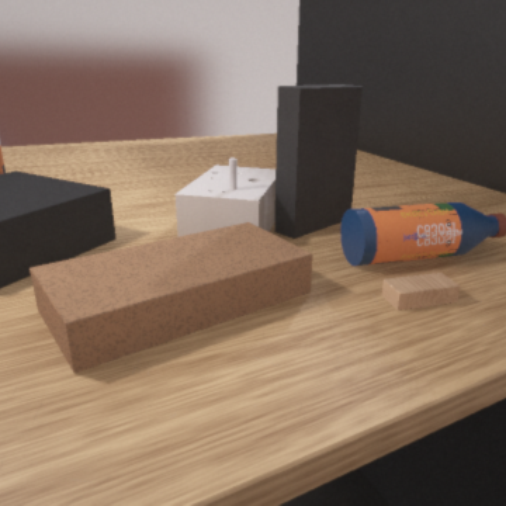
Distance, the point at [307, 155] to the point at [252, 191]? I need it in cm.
8
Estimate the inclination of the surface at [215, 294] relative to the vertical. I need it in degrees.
0
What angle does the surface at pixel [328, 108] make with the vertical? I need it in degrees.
0
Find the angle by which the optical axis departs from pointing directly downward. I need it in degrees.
67
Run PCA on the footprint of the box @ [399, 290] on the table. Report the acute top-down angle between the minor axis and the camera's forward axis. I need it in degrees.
14
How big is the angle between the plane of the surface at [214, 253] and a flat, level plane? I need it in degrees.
0
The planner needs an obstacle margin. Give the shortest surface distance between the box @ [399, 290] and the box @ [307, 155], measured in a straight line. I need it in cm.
17
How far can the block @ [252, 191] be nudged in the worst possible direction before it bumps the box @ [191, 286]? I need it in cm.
2
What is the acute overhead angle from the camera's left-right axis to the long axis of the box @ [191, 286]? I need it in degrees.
34
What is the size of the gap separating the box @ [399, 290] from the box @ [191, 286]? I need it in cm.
7
